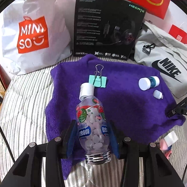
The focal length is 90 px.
* **sensor-to-pixel 113,120 distance:** 0.172 metres
* **real distance pixel 113,120 to the black headset box located at 108,28:** 0.255 metres
* **distance from camera to the purple towel located at 129,103:** 0.199 metres
* **further back: the black headset box located at 108,28 or the striped bedding located at 26,103:** The black headset box
* **camera depth of the small white roll located at 86,91:** 0.171 metres
* **the mint binder clip located at 98,81 range from camera:** 0.210 metres
